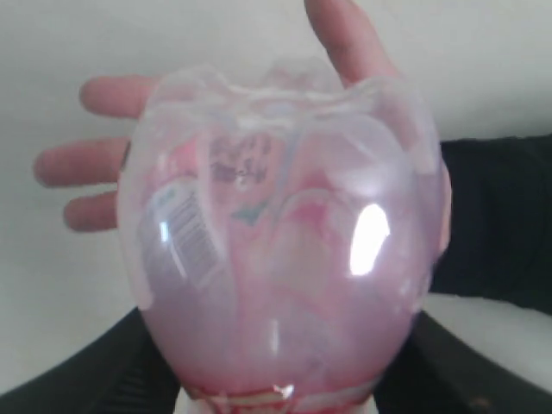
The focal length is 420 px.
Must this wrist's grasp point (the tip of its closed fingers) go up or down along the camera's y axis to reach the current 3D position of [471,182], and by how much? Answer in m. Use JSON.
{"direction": "up", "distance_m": 0.037}

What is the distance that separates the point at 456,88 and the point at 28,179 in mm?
292

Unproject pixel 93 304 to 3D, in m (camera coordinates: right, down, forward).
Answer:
(-0.121, 0.077, 0.286)

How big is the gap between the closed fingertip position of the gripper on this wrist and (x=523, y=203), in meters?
0.152

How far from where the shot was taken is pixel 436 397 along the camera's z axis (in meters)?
0.072

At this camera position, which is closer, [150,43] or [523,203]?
[523,203]

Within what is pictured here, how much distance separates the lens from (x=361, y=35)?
0.489 feet

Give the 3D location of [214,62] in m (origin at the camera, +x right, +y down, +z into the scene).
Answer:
(-0.039, -0.082, 0.277)

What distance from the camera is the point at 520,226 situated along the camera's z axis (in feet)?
0.687

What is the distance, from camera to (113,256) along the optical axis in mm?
284

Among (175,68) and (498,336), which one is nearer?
(175,68)

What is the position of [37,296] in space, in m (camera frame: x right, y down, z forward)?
(-0.155, 0.070, 0.280)

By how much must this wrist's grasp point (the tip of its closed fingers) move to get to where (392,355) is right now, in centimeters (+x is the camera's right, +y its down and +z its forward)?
(2.4, 0.2, -2.8)

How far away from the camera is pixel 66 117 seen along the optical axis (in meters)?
0.270

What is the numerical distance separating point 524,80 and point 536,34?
3.3cm

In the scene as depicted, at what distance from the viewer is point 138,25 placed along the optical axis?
0.882ft

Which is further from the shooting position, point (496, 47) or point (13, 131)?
point (496, 47)

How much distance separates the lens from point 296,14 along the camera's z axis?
0.280 meters

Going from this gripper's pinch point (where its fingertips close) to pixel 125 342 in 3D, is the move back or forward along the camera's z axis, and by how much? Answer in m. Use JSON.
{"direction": "back", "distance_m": 0.039}

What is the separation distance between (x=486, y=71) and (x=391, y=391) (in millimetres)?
272

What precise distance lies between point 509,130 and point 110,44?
0.912ft

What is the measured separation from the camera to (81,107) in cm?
27.0

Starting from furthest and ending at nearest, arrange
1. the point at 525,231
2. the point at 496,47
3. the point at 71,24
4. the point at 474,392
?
the point at 496,47 → the point at 71,24 → the point at 525,231 → the point at 474,392

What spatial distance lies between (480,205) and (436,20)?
14.7 cm

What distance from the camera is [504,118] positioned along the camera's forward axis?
0.307 metres

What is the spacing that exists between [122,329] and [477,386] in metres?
0.066

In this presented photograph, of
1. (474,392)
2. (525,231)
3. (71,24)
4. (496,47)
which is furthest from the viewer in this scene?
(496,47)
